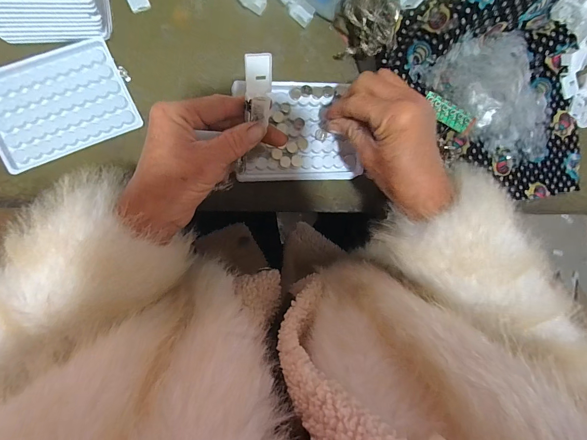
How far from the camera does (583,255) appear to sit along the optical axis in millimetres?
1255

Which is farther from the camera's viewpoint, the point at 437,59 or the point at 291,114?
the point at 437,59

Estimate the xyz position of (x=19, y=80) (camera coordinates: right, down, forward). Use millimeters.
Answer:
(-262, -133, 293)

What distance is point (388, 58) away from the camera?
1.139ft

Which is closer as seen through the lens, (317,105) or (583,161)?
(317,105)

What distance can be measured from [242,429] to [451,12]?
1.390 ft

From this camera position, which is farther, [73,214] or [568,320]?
[568,320]

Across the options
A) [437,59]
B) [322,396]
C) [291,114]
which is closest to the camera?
[322,396]

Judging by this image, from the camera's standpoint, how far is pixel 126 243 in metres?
0.202

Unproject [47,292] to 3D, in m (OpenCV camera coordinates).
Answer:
(-0.158, 0.046, 0.196)

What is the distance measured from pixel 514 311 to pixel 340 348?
6.09 inches

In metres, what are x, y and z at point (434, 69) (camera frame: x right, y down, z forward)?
(0.164, -0.176, 0.358)

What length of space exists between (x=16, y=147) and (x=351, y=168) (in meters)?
0.329

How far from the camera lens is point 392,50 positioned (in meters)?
0.347

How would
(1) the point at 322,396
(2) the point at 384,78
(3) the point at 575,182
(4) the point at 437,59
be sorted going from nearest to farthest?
1. (1) the point at 322,396
2. (2) the point at 384,78
3. (4) the point at 437,59
4. (3) the point at 575,182

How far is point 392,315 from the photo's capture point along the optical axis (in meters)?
0.224

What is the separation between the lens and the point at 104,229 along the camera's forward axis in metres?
0.194

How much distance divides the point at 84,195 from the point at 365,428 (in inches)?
8.91

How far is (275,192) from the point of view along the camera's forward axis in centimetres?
33.7

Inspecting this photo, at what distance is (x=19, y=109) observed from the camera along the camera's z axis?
11.58 inches

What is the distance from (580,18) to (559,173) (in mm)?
195

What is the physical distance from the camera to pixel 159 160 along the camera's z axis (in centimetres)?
21.0

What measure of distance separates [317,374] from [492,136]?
363mm
